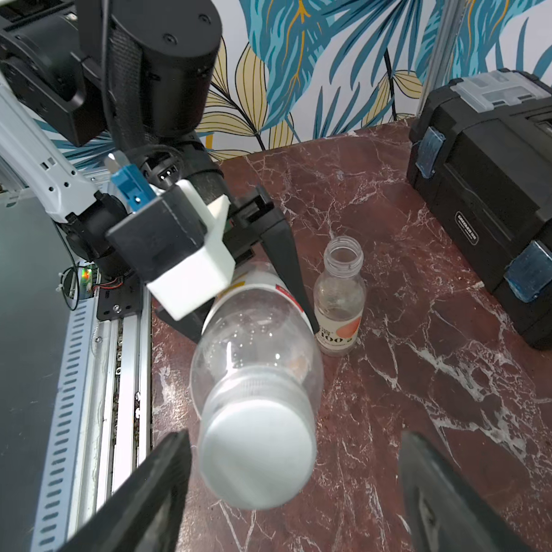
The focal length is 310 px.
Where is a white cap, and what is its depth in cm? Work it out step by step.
Pixel: (257, 447)
Edges: (199, 440), (315, 437)
Size in pixels = √((315 − 199)² + (440 − 437)²) = 116 px
True size ≈ 3.5 cm
Depth = focal length × true size ÷ size in pixels = 310 × 3.5 ÷ 116 = 9.4 cm
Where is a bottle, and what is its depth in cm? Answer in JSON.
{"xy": [257, 366], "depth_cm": 10.9}
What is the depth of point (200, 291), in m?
0.13
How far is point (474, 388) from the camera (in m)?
0.43
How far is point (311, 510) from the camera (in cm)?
36.3
